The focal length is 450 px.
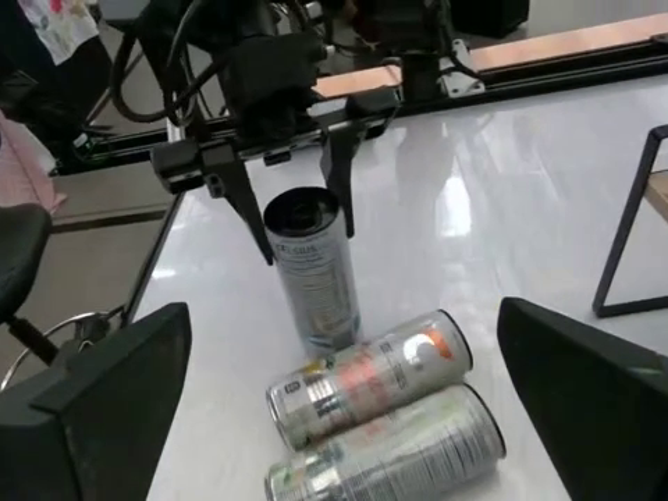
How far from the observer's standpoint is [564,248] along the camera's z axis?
45.5cm

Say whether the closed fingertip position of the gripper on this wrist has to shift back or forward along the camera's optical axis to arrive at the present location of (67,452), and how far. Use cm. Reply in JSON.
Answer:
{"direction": "back", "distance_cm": 5.2}

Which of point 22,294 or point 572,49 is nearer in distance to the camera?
point 572,49

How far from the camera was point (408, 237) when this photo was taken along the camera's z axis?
0.506 metres

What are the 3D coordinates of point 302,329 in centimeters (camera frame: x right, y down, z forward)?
(-2.6, 6.4, 36.7)

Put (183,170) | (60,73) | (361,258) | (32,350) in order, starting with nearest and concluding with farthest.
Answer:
(183,170), (361,258), (32,350), (60,73)

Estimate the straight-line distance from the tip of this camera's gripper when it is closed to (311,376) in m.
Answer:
0.247

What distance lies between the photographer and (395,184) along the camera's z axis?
575 mm

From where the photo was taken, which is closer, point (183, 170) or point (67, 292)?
point (183, 170)

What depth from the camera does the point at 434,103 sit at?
26.36 inches

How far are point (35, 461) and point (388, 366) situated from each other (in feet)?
0.976

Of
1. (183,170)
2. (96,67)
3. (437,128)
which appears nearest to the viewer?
(183,170)

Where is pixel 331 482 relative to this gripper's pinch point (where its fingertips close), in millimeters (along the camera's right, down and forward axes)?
(-5, 135, 186)

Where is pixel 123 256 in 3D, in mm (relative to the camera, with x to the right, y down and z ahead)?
(-906, 27, 1867)

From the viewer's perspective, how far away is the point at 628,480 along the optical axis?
0.238 ft

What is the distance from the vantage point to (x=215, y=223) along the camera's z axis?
0.592 m

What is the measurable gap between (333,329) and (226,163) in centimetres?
15.4

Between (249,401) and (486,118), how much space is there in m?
0.491

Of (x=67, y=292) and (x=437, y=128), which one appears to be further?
(x=67, y=292)

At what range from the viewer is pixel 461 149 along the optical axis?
60.0 cm

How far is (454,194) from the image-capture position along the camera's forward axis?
541 millimetres

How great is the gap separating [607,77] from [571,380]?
2.293 ft

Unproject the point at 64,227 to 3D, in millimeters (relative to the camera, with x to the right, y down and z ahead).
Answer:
(-1328, -113, 2120)

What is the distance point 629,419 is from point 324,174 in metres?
0.281

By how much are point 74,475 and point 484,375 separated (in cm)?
36.4

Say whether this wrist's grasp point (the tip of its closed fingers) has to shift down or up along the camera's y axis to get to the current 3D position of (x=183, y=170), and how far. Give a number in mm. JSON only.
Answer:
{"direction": "up", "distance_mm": 73}

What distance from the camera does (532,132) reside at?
597 millimetres
